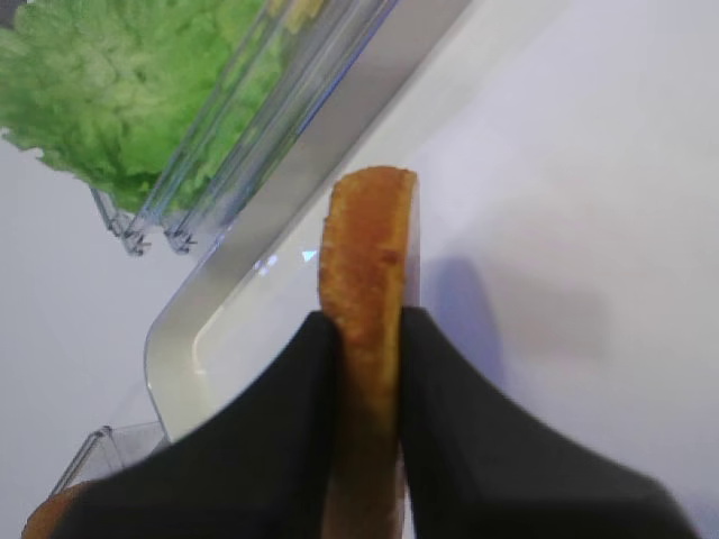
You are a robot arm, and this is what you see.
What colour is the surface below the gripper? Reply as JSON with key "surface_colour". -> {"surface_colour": "white"}
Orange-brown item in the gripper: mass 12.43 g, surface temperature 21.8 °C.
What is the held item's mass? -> 12.43 g
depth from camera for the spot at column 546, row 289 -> About 188 millimeters.
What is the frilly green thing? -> It looks like lettuce, real or fake.
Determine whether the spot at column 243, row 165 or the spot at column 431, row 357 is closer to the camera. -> Pretty sure it's the spot at column 431, row 357.
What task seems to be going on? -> Picking or placing a food-like item
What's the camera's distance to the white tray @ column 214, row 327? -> The depth is 306 millimeters.
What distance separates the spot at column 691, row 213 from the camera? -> Depth: 161 millimeters.
